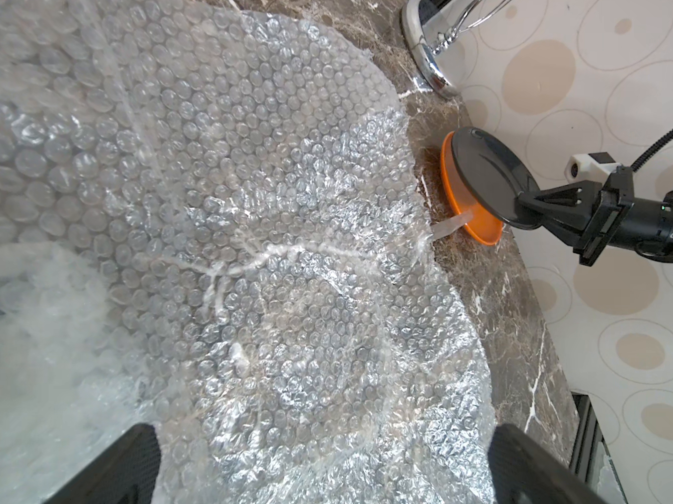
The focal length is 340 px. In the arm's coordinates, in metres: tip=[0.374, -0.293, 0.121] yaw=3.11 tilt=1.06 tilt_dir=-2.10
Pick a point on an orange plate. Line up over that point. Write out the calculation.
Orange plate: pixel (484, 226)
Going straight down, the gripper lands at: (185, 427)
Error right in the picture: about 0.342 m
Error up in the picture: about 0.208 m
Picture right, in the arm's axes = (cos(yaw), sin(yaw)) = (cos(3.11), sin(3.11)) = (-1.000, 0.032)
Picture up, in the arm's axes = (-sin(yaw), cos(yaw)) = (-0.032, -1.000)
Move = error right * picture right + error up * picture up = 0.342 * (-1.000, 0.032) + 0.208 * (-0.032, -1.000) = (-0.349, -0.197) m
New position = tip + move = (0.374, -0.293) + (-0.349, -0.197) = (0.025, -0.490) m
Length of the move = sqrt((-0.349)^2 + (-0.197)^2) = 0.401 m
Lined up to begin with (within 0.02 m)? 0.401 >= 0.02, so no
